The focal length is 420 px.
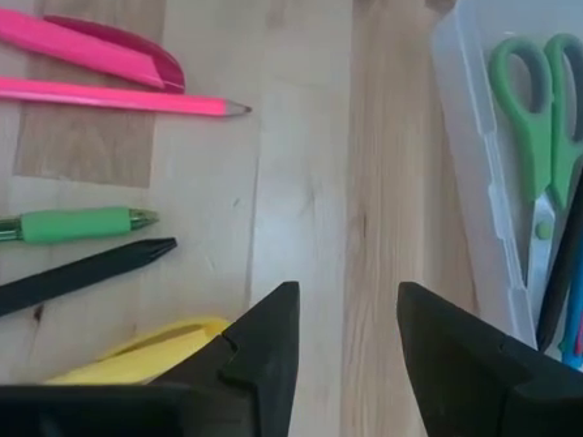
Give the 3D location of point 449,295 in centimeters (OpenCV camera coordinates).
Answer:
(8.1, 3.9, 21.2)

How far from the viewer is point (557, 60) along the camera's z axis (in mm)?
235

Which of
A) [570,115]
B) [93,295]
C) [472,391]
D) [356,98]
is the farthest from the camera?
[570,115]

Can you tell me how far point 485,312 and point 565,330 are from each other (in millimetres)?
57

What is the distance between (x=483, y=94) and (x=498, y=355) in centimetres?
15.5

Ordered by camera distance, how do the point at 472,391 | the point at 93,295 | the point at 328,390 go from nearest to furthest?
the point at 472,391 → the point at 93,295 → the point at 328,390

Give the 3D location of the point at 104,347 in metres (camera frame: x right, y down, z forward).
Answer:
(-0.069, 0.048, 0.158)

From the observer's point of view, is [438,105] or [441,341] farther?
[438,105]

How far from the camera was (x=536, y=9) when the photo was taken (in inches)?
8.59

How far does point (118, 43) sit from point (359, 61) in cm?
10.9

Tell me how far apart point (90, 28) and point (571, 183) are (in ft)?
0.82

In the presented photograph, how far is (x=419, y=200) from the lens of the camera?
21.2cm

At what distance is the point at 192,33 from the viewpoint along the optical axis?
0.18 metres

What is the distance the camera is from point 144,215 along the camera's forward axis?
0.536 ft

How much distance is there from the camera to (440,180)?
0.22 metres

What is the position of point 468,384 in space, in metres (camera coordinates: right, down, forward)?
(0.029, 0.027, 0.067)

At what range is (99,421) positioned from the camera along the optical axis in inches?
1.42

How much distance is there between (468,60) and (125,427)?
20.2 centimetres

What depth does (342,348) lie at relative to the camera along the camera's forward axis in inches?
7.47

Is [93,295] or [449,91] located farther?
[449,91]

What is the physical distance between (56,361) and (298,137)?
5.11 inches

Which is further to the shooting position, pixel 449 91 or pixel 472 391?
pixel 449 91

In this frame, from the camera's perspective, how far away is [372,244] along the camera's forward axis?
0.20 meters
